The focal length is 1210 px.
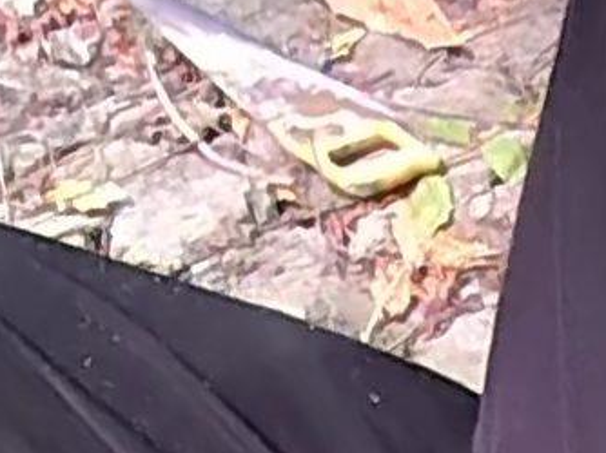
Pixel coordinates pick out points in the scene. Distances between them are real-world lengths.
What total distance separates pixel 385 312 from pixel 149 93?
0.370m

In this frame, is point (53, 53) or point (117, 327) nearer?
point (117, 327)

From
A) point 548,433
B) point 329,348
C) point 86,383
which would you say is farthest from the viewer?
point 329,348

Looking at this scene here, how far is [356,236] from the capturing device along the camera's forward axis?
111.8 centimetres

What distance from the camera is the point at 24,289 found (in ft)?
1.340

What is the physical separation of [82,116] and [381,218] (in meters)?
0.329

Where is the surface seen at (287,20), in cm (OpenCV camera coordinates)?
(-1.8, -23.7, 139.3)

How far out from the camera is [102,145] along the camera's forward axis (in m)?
1.180

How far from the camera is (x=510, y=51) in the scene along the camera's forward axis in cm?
135.1

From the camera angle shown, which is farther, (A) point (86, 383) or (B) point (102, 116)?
(B) point (102, 116)

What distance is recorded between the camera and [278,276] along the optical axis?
1055mm

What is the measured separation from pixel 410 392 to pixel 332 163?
2.327ft

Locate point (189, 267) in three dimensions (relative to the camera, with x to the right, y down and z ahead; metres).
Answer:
(-0.099, 0.036, 1.056)

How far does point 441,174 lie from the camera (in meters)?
1.152

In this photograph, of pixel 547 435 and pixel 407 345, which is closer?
pixel 547 435

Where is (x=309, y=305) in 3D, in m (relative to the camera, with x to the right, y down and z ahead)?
(0.005, 0.067, 1.027)

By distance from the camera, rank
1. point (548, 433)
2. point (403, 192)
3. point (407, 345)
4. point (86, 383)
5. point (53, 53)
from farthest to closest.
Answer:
point (53, 53)
point (403, 192)
point (407, 345)
point (86, 383)
point (548, 433)

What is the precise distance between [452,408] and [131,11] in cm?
100.1

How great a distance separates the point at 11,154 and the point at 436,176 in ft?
1.339

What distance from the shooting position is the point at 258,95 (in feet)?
4.115

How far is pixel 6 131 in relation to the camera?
1.189 metres

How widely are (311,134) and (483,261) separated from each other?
0.722 feet

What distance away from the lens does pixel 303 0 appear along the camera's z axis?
141.6 cm
